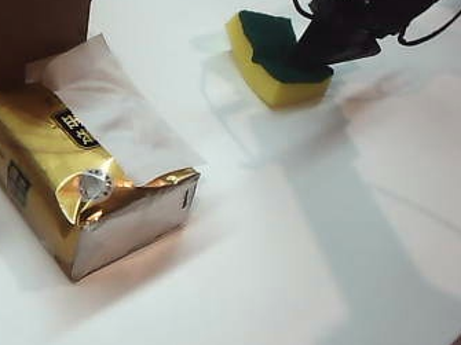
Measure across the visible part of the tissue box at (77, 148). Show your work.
Real span ≈ 13.9 cm
Edge pixels: (29, 83), (146, 243)
Apparent span = √((146 − 29)² + (243 − 83)²) = 198 px
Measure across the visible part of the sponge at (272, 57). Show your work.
Real span ≈ 11.1 cm
Edge pixels: (235, 14), (309, 99)
Apparent span = √((309 − 235)² + (99 − 14)²) = 113 px
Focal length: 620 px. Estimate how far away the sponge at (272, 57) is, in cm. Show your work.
Distance = focal length × real span / apparent span = 620 × 11.1 / 113 = 60.9 cm
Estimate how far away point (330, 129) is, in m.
0.568
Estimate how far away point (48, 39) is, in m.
0.445
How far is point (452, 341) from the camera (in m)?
0.426
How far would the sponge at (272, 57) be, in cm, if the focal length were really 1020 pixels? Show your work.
Distance = focal length × real span / apparent span = 1020 × 11.1 / 113 = 100.2 cm
